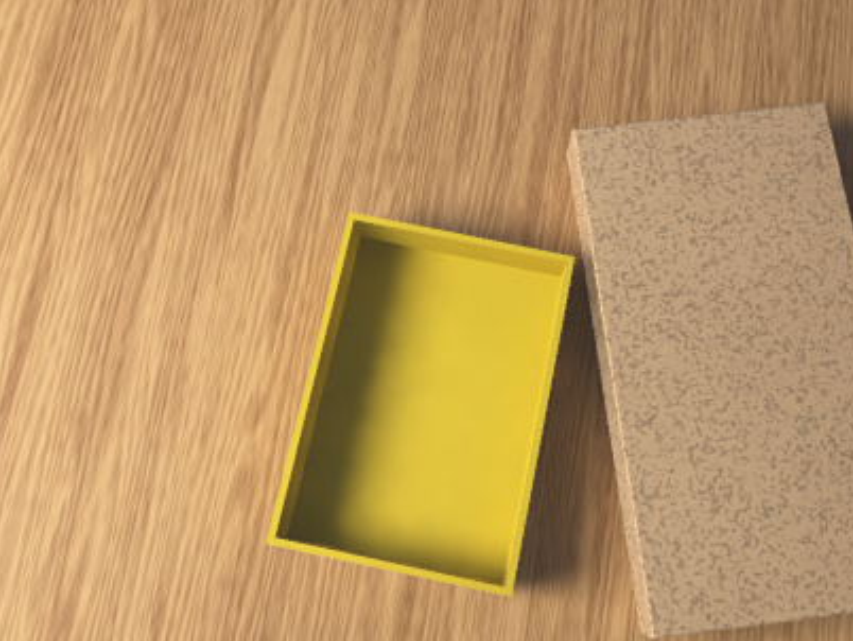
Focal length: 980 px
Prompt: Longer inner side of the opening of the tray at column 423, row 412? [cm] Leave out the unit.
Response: 12.6

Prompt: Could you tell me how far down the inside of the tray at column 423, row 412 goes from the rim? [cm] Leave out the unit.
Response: 2.5

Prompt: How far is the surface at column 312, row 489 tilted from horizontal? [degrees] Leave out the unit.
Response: 1

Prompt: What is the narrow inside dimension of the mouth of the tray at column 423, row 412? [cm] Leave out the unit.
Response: 8.8

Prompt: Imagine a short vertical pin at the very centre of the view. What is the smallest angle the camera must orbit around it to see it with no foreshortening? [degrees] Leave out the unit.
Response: 78

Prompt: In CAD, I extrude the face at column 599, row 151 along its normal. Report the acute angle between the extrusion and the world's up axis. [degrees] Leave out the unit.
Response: 0

